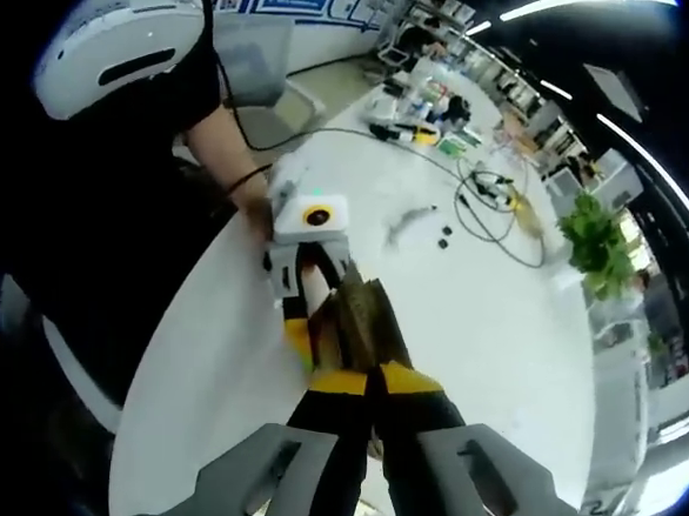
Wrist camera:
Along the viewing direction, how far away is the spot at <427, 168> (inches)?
24.3 inches, roughly.
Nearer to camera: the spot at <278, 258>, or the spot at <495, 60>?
The spot at <278, 258> sits closer.
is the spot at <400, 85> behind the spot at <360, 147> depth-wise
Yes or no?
Yes.
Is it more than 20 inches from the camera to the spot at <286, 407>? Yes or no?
No.
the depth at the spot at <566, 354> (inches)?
Somewhere near 18.8 inches.
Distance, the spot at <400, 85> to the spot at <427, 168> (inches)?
They're about 23.3 inches apart.
